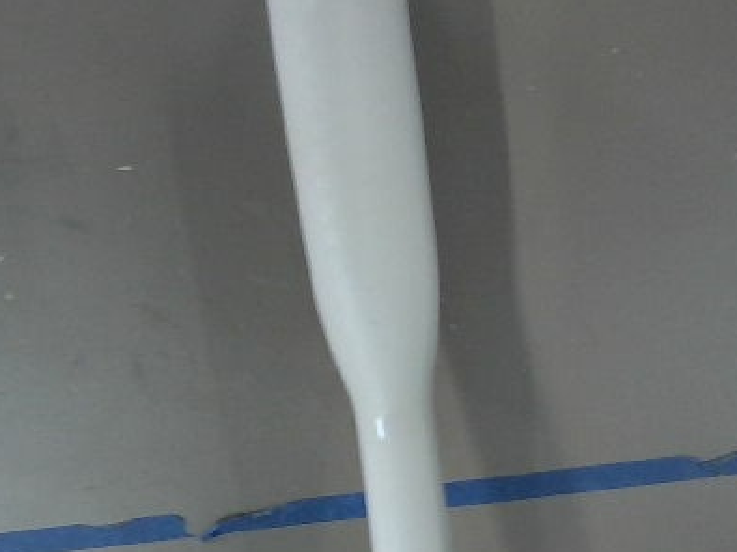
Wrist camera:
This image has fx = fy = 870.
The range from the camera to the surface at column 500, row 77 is 12.0 inches.
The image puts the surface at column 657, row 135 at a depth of 12.2 inches.
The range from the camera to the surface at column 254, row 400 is 12.3 inches.
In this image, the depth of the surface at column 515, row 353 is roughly 12.4 inches.
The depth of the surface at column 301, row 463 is 12.4 inches.
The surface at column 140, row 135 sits 11.9 inches from the camera.
